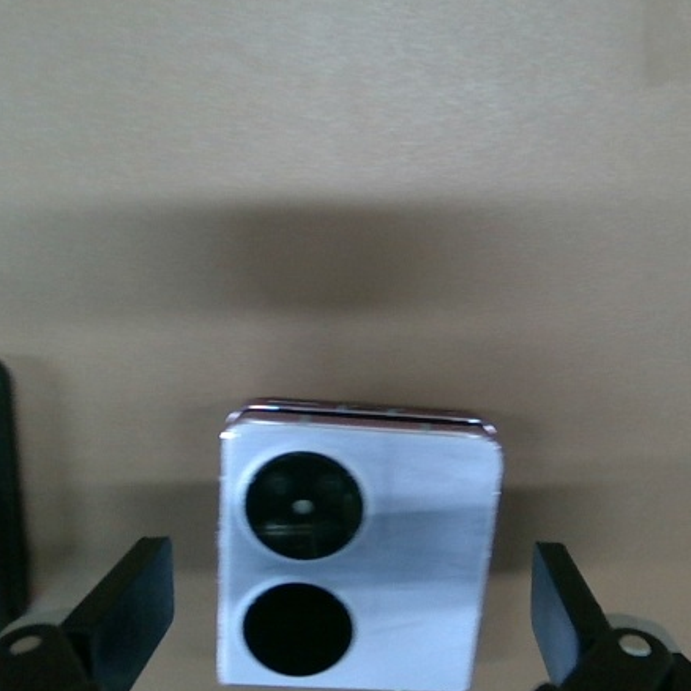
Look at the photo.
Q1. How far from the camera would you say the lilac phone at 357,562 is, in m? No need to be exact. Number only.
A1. 0.17

